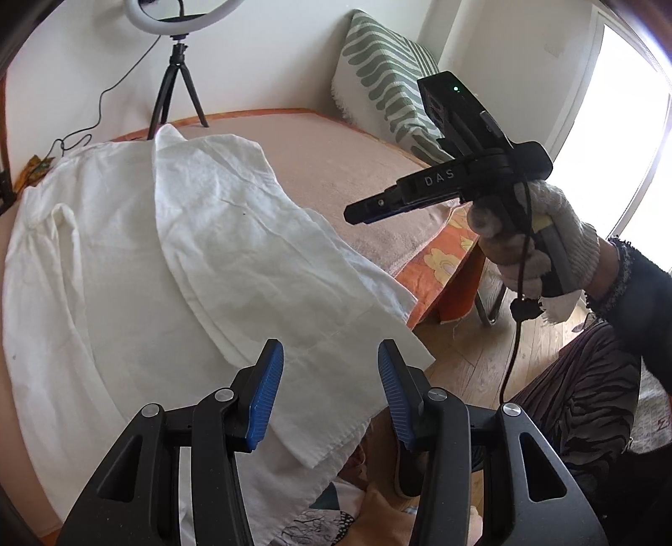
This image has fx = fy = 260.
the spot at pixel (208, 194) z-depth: 24 cm
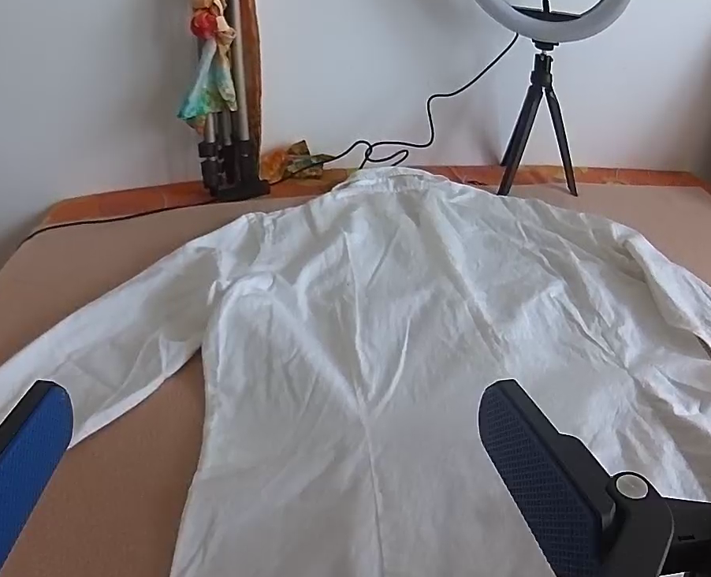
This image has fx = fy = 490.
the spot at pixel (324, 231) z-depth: 50 cm
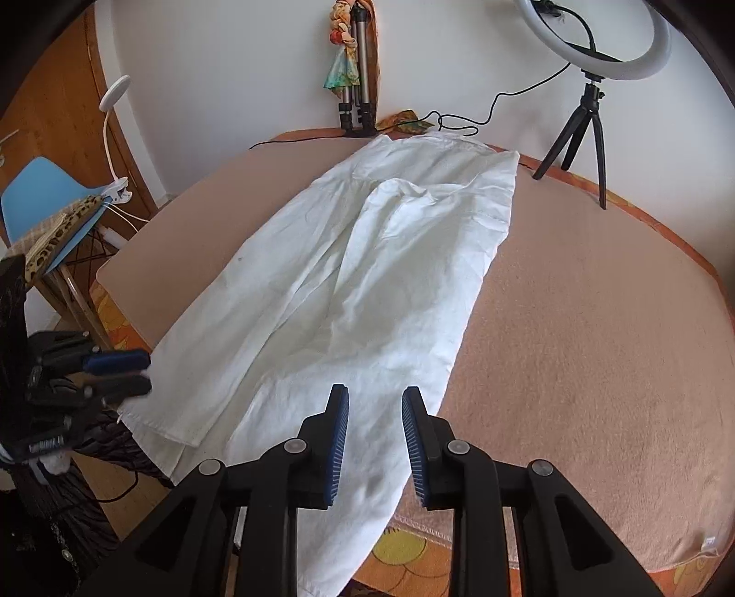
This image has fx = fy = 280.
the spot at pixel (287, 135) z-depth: 59 cm
